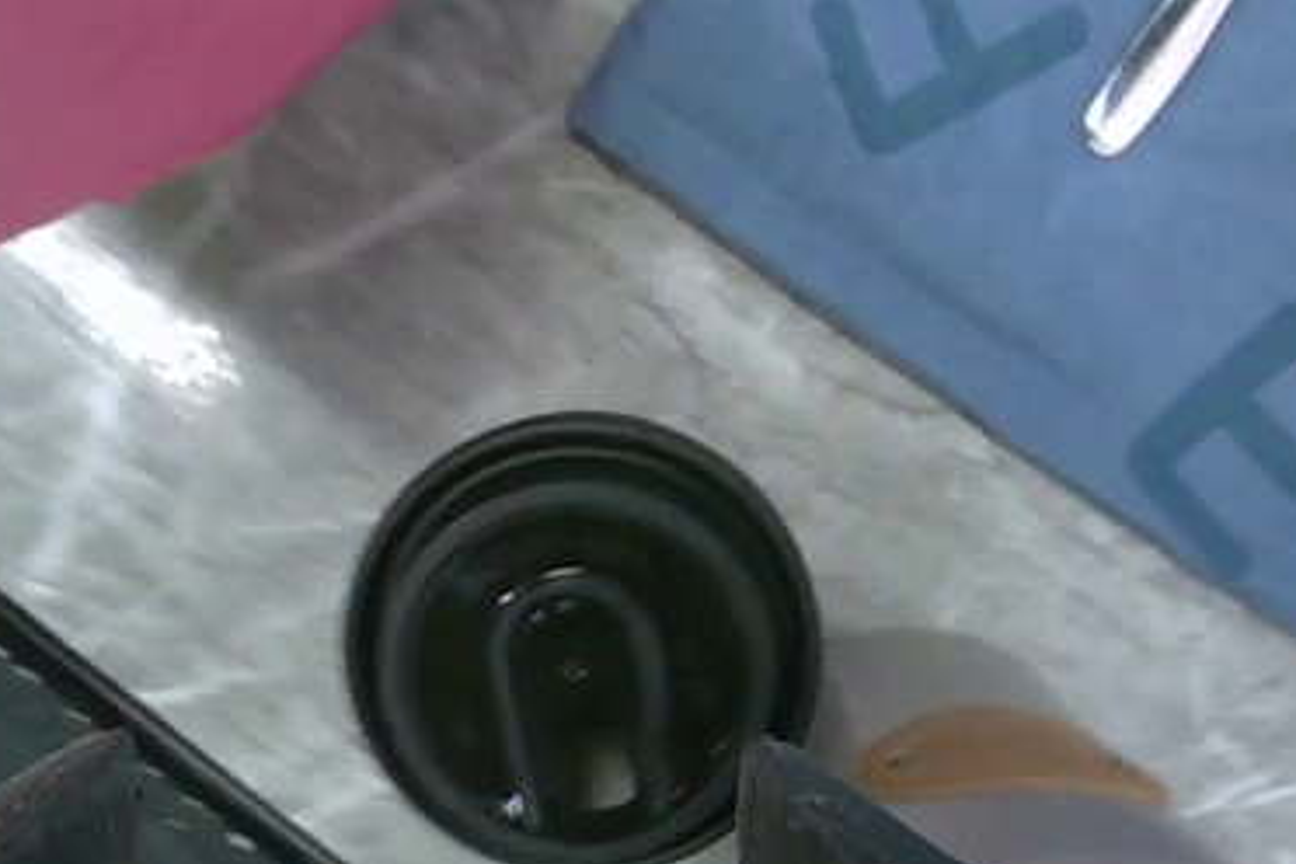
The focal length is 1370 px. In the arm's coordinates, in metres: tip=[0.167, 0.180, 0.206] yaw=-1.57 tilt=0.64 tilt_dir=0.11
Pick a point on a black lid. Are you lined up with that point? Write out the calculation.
Black lid: pixel (580, 625)
Where the gripper would land, going straight down: (501, 577)
Offset right in the image ≈ 0.014 m
Offset up in the image ≈ -0.008 m
Image right, in the arm's axes = (cos(yaw), sin(yaw)) = (cos(-1.57), sin(-1.57)) = (0.001, -1.000)
Image up, in the arm's axes = (-sin(yaw), cos(yaw)) = (1.000, 0.001)
Move = offset right × image right + offset up × image up = 0.014 × (0.001, -1.000) + (-0.008) × (1.000, 0.001) = (-0.008, -0.014) m
Goal = tip + move = (0.167, 0.180) + (-0.008, -0.014) = (0.159, 0.166) m
Length of the move = √((-0.008)² + (-0.014)²) = 0.016 m
Lined up (within 0.02 m)? 0.016 < 0.02, so yes
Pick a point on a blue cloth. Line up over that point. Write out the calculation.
Blue cloth: pixel (1276, 329)
Where the gripper would land, going straight down: (501, 577)
Offset right in the image ≈ 0.173 m
Offset up in the image ≈ 0.039 m
Image right, in the arm's axes = (cos(yaw), sin(yaw)) = (cos(-1.57), sin(-1.57)) = (0.001, -1.000)
Image up, in the arm's axes = (-sin(yaw), cos(yaw)) = (1.000, 0.001)
Move = offset right × image right + offset up × image up = 0.173 × (0.001, -1.000) + 0.039 × (1.000, 0.001) = (0.039, -0.173) m
Goal = tip + move = (0.167, 0.180) + (0.039, -0.173) = (0.206, 0.007) m
Length of the move = √(0.039² + (-0.173)²) = 0.177 m
Lined up before the move (within 0.02 m)? 0.177 ≥ 0.02, so no
